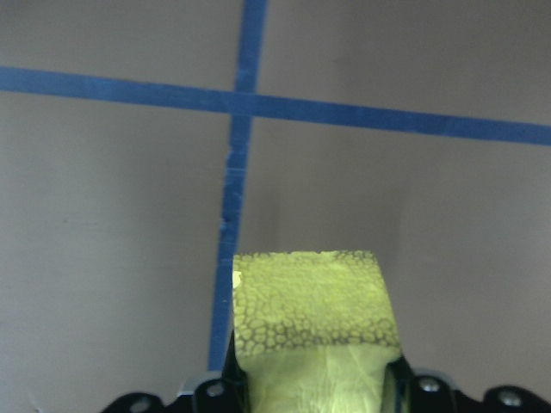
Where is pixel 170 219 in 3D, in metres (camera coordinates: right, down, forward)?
(-0.055, 0.008, 0.199)

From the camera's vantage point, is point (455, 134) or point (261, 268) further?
point (455, 134)

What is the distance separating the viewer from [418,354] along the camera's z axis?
248 mm

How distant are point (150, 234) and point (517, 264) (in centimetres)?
20.6

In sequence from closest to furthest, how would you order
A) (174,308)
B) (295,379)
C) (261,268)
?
1. (295,379)
2. (261,268)
3. (174,308)

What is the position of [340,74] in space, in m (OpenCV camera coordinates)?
(0.027, -0.059, 0.180)

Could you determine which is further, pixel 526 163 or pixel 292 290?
pixel 526 163

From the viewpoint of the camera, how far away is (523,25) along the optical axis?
0.179m

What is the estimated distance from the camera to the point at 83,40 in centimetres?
16.5

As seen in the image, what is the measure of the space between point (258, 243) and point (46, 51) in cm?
12.8

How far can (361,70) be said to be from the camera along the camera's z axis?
18.0 centimetres

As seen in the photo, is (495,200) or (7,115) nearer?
(7,115)

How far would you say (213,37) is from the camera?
0.169 metres

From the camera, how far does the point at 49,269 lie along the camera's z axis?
0.668ft

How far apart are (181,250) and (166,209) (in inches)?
0.94

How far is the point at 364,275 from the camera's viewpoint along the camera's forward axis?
15.6cm

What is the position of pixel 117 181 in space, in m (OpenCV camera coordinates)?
(-0.077, -0.011, 0.189)

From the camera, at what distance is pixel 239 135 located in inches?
7.33

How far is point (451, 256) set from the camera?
0.731ft

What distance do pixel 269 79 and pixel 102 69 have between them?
71mm

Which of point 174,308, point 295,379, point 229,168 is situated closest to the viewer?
point 295,379

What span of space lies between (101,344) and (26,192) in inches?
3.72

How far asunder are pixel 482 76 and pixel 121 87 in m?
0.165
